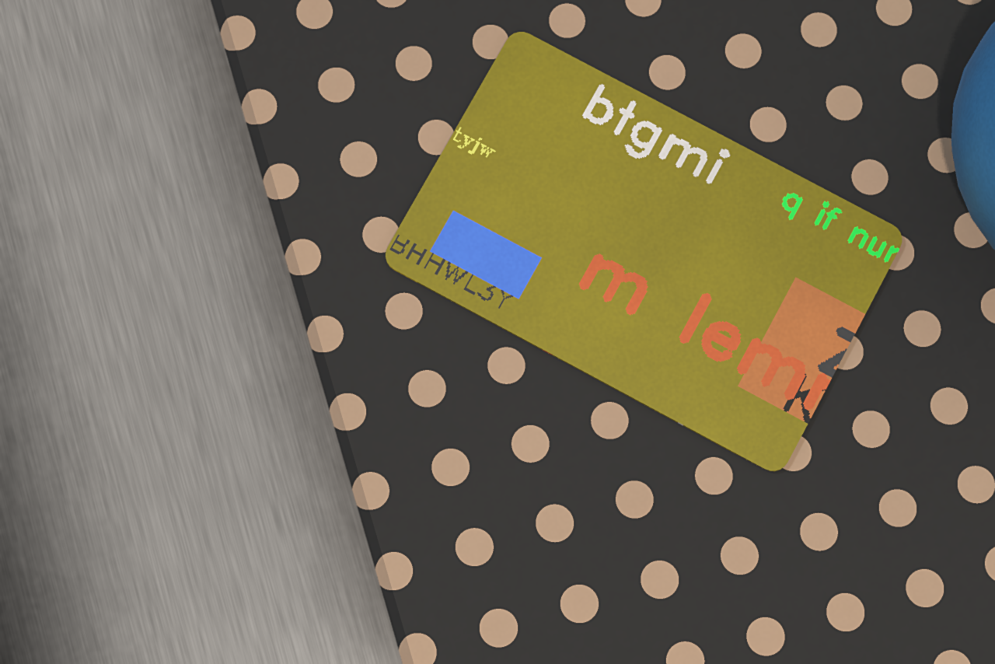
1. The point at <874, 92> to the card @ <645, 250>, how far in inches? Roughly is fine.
2
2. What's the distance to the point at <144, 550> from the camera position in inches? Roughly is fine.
47
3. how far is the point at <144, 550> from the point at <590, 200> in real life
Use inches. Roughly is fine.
31
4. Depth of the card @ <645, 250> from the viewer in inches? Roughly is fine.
17
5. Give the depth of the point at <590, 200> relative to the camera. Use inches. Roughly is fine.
17
